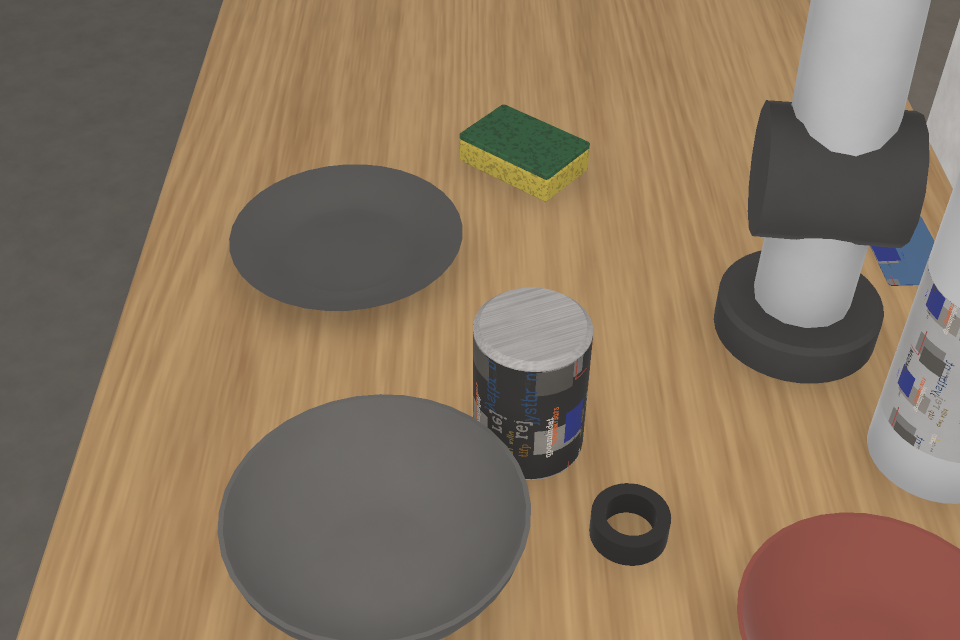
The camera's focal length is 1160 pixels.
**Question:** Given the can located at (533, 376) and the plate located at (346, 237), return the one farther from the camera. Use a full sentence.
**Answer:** Between the can located at (533, 376) and the plate located at (346, 237), the object deeper in the scene is the plate.

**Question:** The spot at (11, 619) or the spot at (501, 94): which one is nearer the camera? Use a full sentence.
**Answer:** In the comparison between the spot at (11, 619) and the spot at (501, 94), the closer to the camera is the spot at (501, 94).

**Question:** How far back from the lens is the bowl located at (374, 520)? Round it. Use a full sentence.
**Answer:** The depth at the bowl located at (374, 520) is 0.73m.

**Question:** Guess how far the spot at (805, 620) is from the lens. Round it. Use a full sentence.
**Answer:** The distance from the camera to the spot at (805, 620) is 0.68m.

